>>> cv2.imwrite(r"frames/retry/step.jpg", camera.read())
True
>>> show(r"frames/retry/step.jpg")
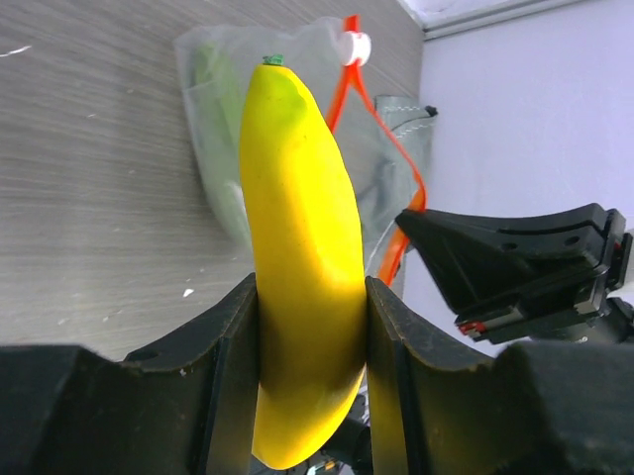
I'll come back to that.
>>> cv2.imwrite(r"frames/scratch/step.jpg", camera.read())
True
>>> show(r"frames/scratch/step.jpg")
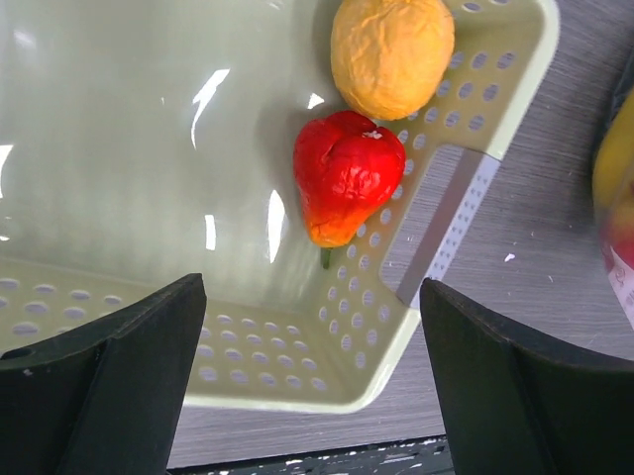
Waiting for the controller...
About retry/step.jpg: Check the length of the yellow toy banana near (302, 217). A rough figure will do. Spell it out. Five inches
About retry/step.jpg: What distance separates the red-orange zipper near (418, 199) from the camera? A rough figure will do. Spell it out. Eleven inches
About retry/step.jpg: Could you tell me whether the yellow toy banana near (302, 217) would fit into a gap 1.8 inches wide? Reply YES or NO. YES
